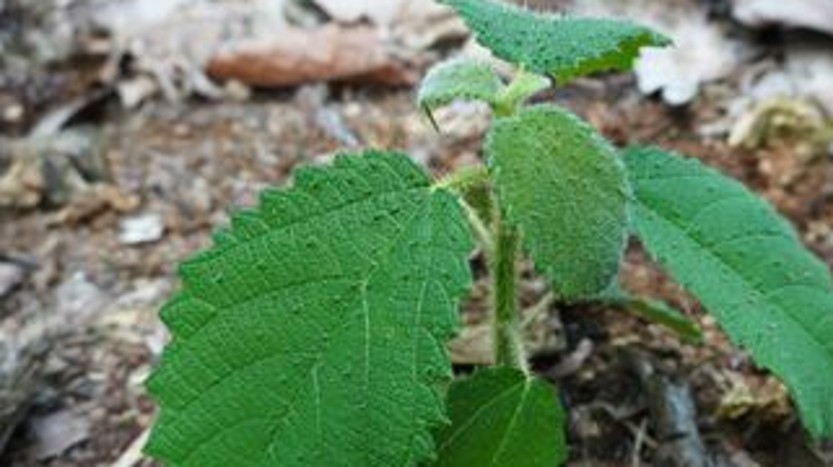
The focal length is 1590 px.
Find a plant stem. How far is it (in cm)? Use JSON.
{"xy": [507, 297], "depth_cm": 43.2}
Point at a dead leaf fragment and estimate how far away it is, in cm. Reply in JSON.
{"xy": [310, 58], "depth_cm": 64.1}
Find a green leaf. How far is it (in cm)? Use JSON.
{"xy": [307, 361], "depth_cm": 38.3}
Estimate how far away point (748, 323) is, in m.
0.427
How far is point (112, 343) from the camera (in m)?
0.528
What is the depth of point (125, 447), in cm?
49.4
